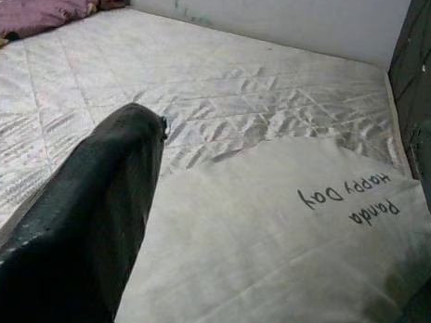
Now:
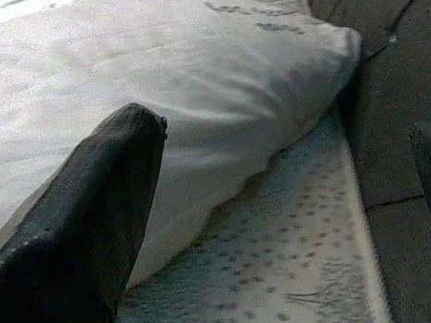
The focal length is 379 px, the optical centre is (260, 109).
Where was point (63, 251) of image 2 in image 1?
on the gripper
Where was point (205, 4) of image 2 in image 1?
[297, 190]
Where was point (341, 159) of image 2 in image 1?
out of view
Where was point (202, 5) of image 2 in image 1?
[294, 193]
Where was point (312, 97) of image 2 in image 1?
[408, 295]
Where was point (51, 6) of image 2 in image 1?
hidden
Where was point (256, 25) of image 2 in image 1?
[350, 218]
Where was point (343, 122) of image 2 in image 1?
out of view
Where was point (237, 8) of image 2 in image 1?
[329, 191]
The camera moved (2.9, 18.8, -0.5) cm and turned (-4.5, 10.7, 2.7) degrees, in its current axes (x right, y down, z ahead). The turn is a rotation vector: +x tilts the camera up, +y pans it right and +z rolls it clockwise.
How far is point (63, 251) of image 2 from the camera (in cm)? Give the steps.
Match in image 1: it moves with the camera, so can't triangulate
Depth ≈ 5.5 cm
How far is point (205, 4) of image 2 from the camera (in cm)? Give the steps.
Match in image 1: (297, 190)
Lens distortion: small
With the camera's turn undone = (297, 190) rotated by (4.5, -10.7, -2.7) degrees = (229, 159)
Parallax in y = 159 - 4 = 155 px
Pixels from centre = 159 - 109 = 50 px
Depth = (focal length × move down - pixels from centre × move ahead) / parallax = (379 × 18.8 - 50 × (-0.5)) / 155 = (7125.2 - (-25)) / 155 = 7150.2 / 155 = 46.1 cm
